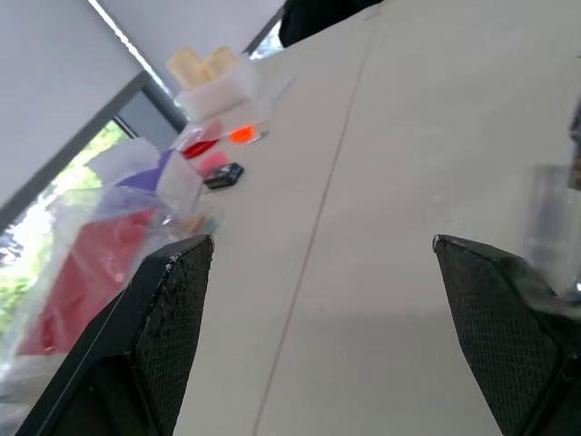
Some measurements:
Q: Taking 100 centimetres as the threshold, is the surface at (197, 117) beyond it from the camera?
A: no
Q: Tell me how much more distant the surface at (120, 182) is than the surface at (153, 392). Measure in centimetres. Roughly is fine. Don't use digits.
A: thirty-three centimetres
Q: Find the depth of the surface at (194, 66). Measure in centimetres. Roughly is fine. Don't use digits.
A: fifty-seven centimetres
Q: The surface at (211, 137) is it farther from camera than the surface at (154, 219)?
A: yes
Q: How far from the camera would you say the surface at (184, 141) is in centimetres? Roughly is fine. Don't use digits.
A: fifty-seven centimetres
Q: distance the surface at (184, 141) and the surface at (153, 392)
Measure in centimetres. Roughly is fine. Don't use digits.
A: fifty-five centimetres
